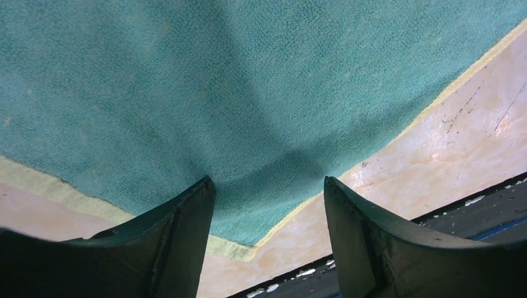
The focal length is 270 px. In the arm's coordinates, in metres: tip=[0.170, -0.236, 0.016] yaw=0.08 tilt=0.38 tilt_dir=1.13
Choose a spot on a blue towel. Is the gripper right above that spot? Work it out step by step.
Blue towel: pixel (163, 92)
Spot straight below the gripper: (264, 173)
Error right in the picture ≈ -0.046 m
Error up in the picture ≈ 0.053 m
Picture right, in the arm's axes = (cos(yaw), sin(yaw)) = (cos(0.08), sin(0.08)) = (0.997, 0.080)
Picture up, in the arm's axes = (-sin(yaw), cos(yaw)) = (-0.080, 0.997)
Move = error right · picture right + error up · picture up = -0.046 · (0.997, 0.080) + 0.053 · (-0.080, 0.997) = (-0.050, 0.049) m
Goal = tip + move = (0.170, -0.236) + (-0.050, 0.049) = (0.120, -0.187) m
Length of the move = √((-0.050)² + 0.049²) = 0.070 m
Lined up (within 0.02 m)? 0.070 ≥ 0.02, so no
